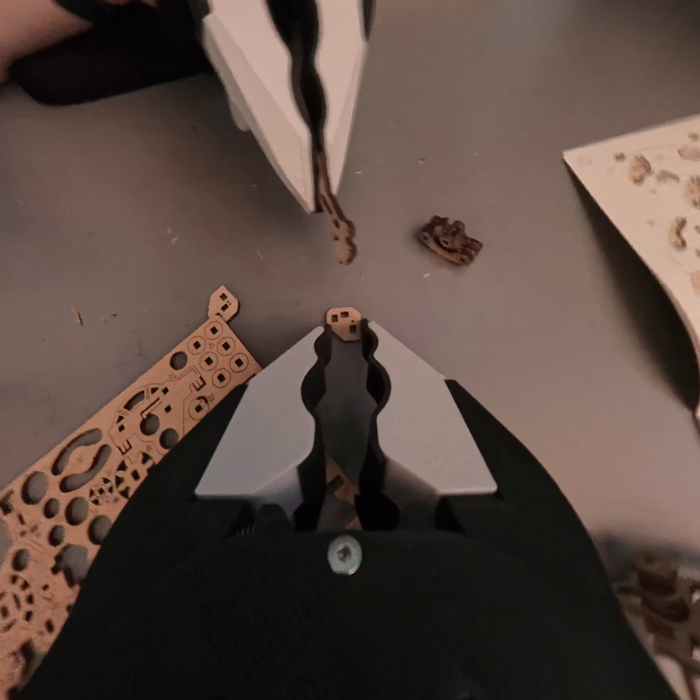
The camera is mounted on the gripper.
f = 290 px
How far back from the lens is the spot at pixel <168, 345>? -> 0.17 meters
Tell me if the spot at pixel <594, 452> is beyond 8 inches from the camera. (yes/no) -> No
